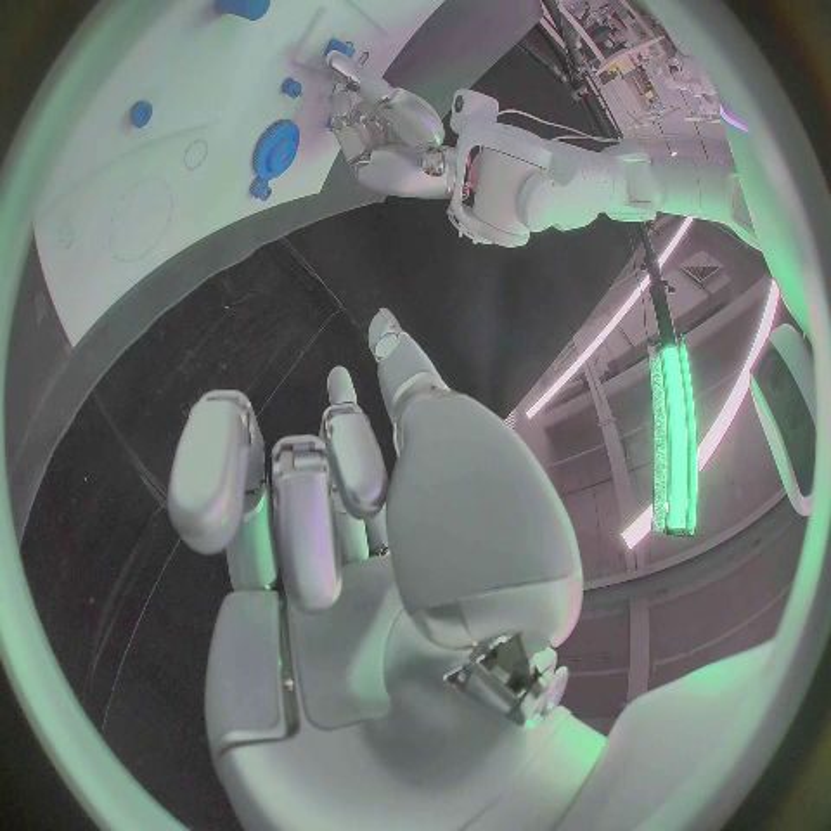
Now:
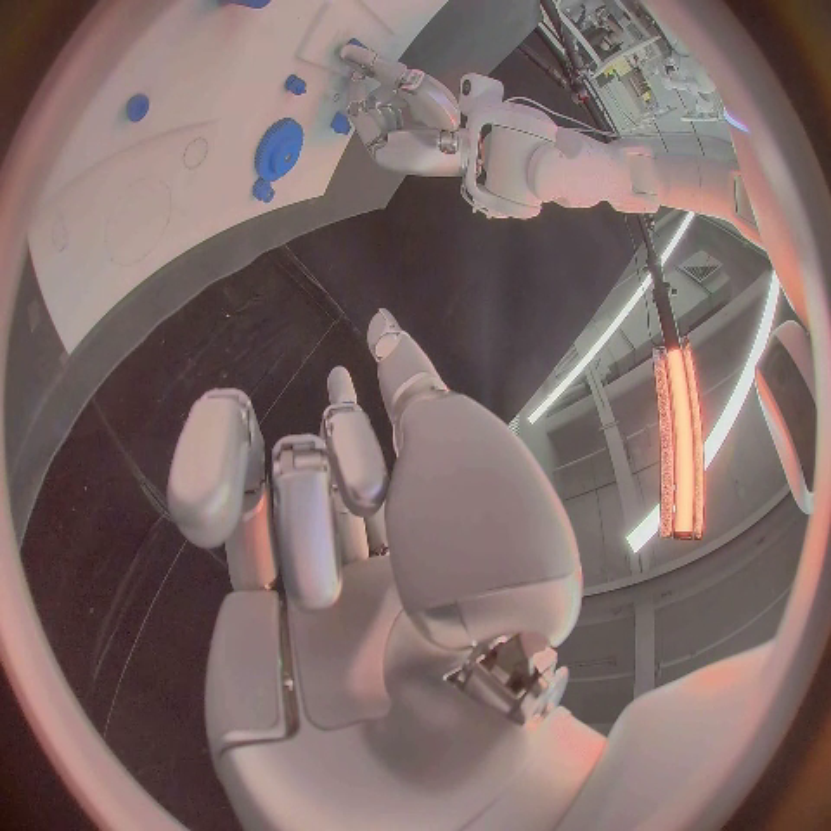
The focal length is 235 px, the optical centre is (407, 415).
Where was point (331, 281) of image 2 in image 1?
[330, 273]
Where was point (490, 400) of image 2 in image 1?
[488, 395]
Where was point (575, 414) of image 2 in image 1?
[573, 410]
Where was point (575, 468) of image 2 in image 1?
[572, 464]
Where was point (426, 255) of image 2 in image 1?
[424, 249]
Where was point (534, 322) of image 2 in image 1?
[531, 317]
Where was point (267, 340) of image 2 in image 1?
[266, 331]
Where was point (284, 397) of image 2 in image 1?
[282, 388]
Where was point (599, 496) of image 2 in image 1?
[596, 492]
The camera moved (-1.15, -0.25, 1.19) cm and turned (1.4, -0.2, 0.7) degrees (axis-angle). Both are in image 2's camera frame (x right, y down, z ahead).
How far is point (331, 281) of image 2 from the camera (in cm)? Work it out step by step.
In image 1: (330, 273)
Lens distortion: too large to triangulate
Depth ≈ 99.0 cm
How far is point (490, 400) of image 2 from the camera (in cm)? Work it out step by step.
In image 1: (488, 395)
Lens distortion: small
Corrected for the turn = (488, 395) rotated by (-1.4, 0.2, -0.7) degrees = (489, 400)
Shift in x = 489 - 490 = -1 px, too small to triangulate
Depth ≈ 139.4 cm
